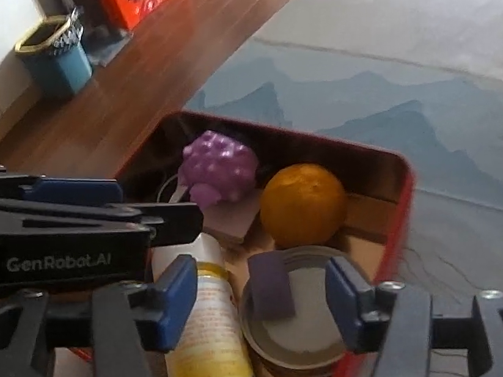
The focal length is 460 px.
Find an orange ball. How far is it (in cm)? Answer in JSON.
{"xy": [304, 202], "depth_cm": 25.5}
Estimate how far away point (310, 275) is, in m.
0.25
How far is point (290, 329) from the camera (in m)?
0.23
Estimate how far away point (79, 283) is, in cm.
12.7
